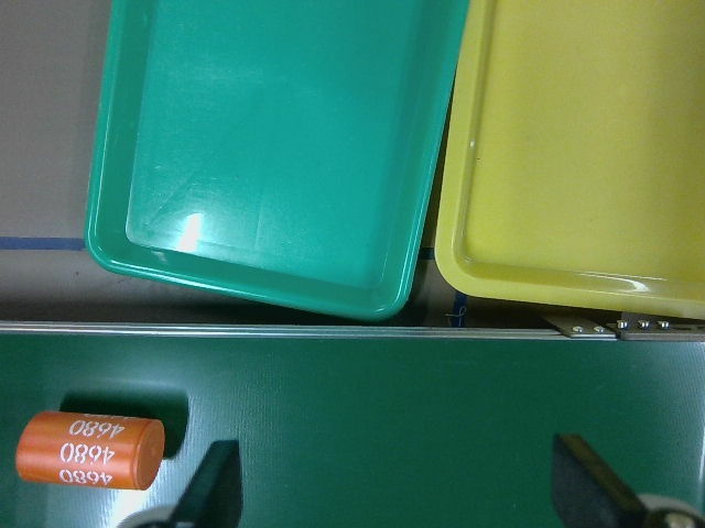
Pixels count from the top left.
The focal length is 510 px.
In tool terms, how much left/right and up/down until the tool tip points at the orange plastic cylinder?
0.198 m to the left / 0.078 m down

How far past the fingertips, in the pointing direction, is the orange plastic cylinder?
~0.158 m

